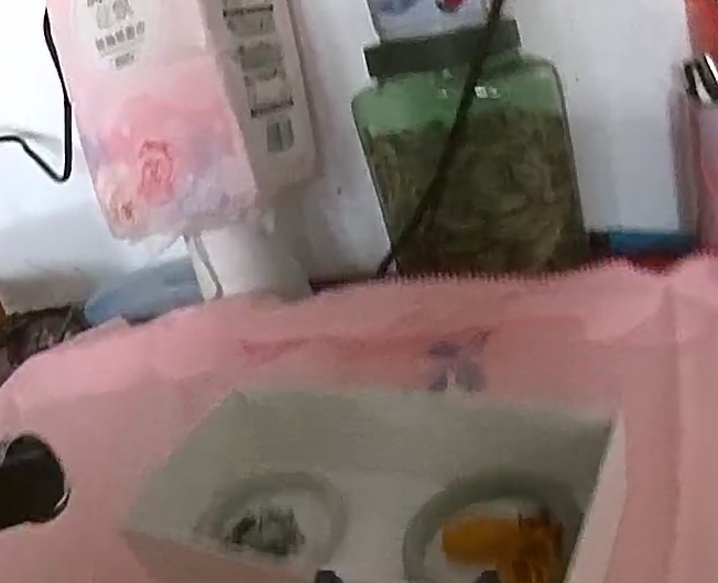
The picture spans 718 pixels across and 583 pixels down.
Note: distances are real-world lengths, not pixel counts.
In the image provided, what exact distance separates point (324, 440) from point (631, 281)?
184 millimetres

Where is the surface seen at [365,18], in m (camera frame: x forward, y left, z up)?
(0.414, -0.002, 0.179)

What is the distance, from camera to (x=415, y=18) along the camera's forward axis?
314 mm

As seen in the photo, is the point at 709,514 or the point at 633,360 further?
the point at 633,360

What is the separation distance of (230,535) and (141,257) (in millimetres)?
377

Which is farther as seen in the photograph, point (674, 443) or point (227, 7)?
point (227, 7)

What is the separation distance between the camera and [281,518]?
0.289 metres

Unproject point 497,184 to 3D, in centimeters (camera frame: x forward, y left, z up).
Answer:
(34.2, -7.0, 5.7)

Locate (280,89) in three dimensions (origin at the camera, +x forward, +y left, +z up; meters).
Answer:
(0.409, 0.049, 0.127)

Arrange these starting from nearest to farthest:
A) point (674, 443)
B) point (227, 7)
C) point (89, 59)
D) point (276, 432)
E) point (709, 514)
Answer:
1. point (709, 514)
2. point (674, 443)
3. point (276, 432)
4. point (227, 7)
5. point (89, 59)

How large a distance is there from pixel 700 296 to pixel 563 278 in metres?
0.077

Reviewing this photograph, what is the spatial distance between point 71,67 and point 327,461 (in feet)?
0.994

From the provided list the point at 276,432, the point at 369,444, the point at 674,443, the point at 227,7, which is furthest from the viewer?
the point at 227,7

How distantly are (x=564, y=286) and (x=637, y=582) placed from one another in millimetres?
172

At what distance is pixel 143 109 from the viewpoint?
0.390 meters

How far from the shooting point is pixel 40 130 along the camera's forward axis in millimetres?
566

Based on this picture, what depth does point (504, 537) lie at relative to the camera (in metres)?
0.229

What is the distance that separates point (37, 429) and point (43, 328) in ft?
0.858

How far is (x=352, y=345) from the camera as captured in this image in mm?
369

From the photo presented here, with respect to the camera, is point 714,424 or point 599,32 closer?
point 714,424

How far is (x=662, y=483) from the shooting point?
0.802ft

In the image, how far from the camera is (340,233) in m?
0.508

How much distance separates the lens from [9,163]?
2.002ft
